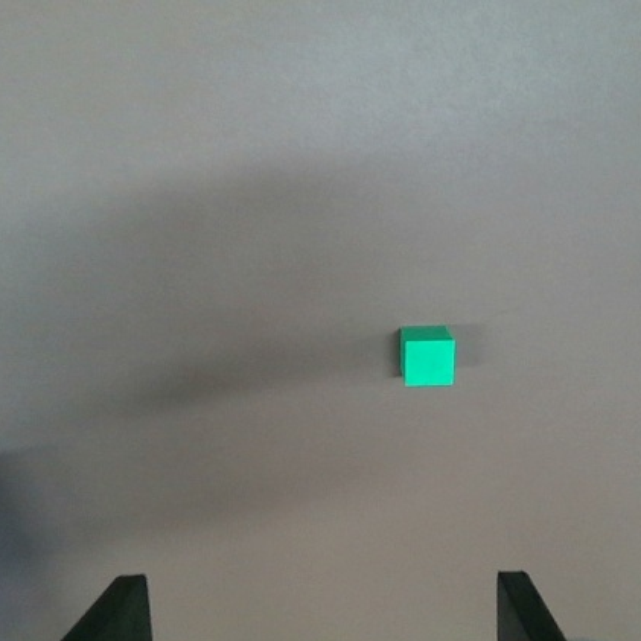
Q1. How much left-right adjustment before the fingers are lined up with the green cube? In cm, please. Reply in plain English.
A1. Estimate: 6.0 cm right.

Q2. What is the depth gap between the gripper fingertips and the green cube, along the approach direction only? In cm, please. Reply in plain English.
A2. Looks like 26.4 cm.

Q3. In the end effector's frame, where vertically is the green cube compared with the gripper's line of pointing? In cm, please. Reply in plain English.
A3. Approximately 4.5 cm up.

